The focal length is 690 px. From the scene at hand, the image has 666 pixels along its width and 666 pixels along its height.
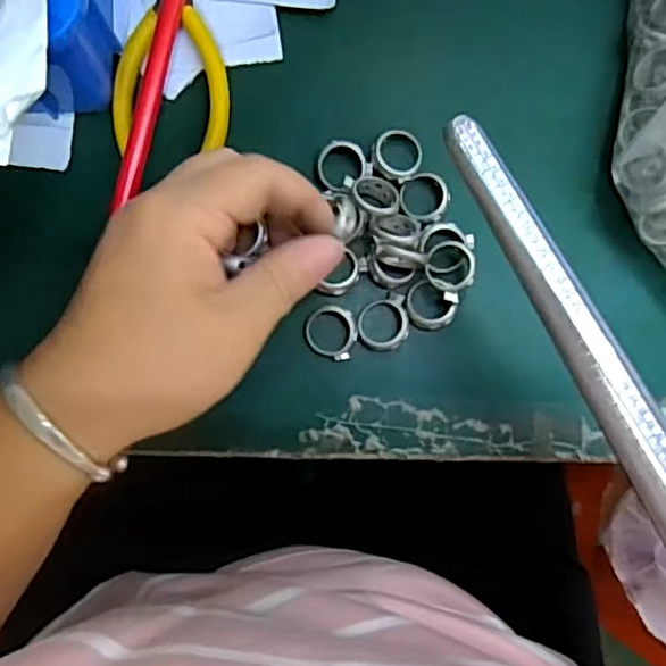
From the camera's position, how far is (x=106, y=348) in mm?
209

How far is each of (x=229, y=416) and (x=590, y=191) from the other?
0.604 feet

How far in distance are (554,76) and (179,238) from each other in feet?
0.631

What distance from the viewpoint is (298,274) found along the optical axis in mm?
244

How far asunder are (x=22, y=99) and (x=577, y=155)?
0.224 metres

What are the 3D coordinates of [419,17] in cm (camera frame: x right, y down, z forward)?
(3.8, -13.8, 30.3)

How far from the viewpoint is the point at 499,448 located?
0.294 metres

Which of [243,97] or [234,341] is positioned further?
[243,97]

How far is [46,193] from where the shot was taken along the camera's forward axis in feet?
0.961

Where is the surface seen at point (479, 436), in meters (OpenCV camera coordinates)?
(0.062, 0.044, 0.294)

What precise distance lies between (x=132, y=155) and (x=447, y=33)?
0.481ft

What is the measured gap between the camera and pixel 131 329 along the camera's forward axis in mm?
208

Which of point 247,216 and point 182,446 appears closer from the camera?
point 247,216

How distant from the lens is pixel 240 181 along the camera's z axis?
22.7 cm

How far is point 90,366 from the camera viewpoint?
210 mm

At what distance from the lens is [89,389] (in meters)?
0.209

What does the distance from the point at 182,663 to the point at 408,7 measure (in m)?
0.272

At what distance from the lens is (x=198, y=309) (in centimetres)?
21.9

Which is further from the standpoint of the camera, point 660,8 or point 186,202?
point 660,8

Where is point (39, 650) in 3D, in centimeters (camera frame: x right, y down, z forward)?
(-8.7, 9.4, 20.5)
